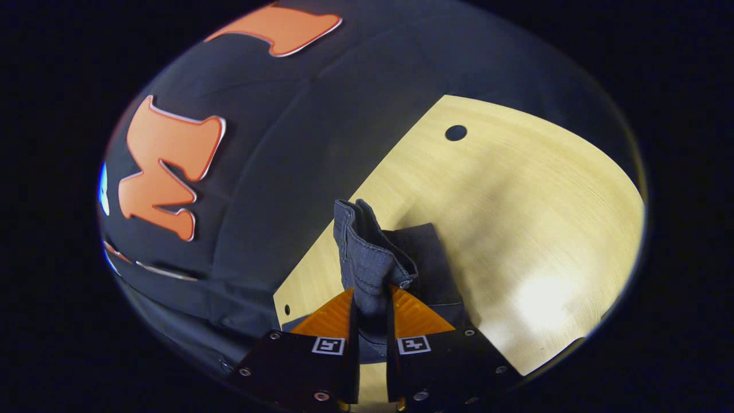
The image puts the table near [516, 217] at a depth of 21 cm.
Point [486, 308] sits 19 cm from the camera.
distance from point [486, 308] to the jeans near [370, 258] is roughly 22 cm
The range from the camera to the jeans near [370, 258] is 14 cm.
Between point [498, 144] and point [317, 305], the one lying at greater depth is point [317, 305].
distance from the table near [516, 217] to point [501, 113] is roughly 28 cm
Between point [501, 113] and point [452, 334], the object deeper in the scene is point [501, 113].
Point [442, 80] is at a depth of 36 cm.
